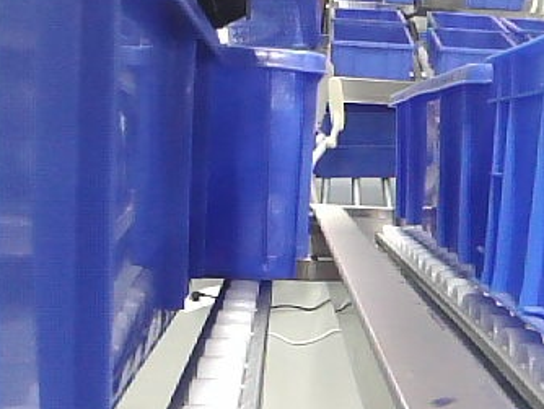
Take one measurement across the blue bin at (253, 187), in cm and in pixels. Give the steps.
True span ~ 16.9 cm
Edge pixels: (248, 278), (262, 50)
Span in pixels = sqrt((262 - 248)**2 + (278 - 50)**2) = 228 px
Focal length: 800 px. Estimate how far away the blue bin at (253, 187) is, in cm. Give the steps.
Depth = focal length * true span / span in pixels = 800 * 16.9 / 228 = 59.3 cm
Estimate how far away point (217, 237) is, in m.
0.619
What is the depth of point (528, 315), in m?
0.466
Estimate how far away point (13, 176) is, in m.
0.177
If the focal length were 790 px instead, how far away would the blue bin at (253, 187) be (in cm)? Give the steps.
Depth = focal length * true span / span in pixels = 790 * 16.9 / 228 = 58.6 cm
